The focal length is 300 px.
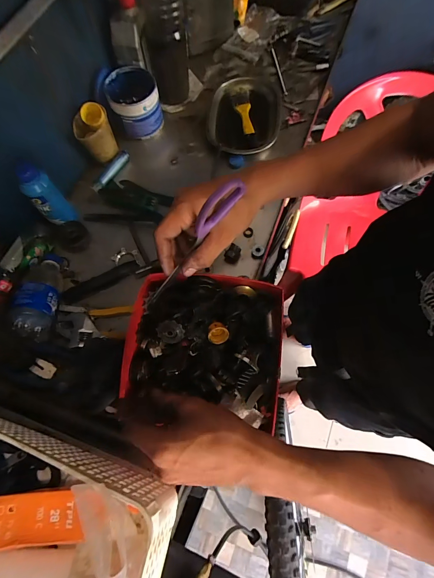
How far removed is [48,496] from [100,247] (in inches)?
17.19

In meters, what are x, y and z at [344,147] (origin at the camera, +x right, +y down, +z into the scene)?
(0.146, -0.162, 0.341)

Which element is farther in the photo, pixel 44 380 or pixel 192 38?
pixel 192 38

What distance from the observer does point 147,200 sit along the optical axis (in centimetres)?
58.6

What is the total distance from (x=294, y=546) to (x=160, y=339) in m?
0.497

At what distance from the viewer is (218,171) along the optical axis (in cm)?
63.8

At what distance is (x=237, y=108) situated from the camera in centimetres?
67.3

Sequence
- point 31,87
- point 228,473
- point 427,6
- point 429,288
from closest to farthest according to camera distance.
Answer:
point 429,288
point 228,473
point 31,87
point 427,6

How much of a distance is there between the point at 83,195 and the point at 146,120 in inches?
7.99

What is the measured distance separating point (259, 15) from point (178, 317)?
2.636ft

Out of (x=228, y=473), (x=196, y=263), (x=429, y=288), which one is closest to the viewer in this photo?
(x=429, y=288)

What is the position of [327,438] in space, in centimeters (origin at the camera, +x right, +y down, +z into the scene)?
(45.1, 61.0, 121.5)

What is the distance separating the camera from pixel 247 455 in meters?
0.268

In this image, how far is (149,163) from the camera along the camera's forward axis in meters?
0.715

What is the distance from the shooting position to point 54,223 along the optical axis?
1.826 feet

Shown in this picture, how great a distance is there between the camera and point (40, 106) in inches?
18.91

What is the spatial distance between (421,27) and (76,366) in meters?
1.404

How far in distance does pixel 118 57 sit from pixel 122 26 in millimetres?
51

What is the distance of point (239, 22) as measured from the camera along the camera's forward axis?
0.751m

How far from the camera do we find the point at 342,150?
1.115 ft

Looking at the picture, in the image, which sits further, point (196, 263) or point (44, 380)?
point (44, 380)

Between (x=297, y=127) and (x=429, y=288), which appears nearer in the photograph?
(x=429, y=288)

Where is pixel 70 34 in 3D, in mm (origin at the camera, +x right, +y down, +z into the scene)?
(-255, -444, 519)
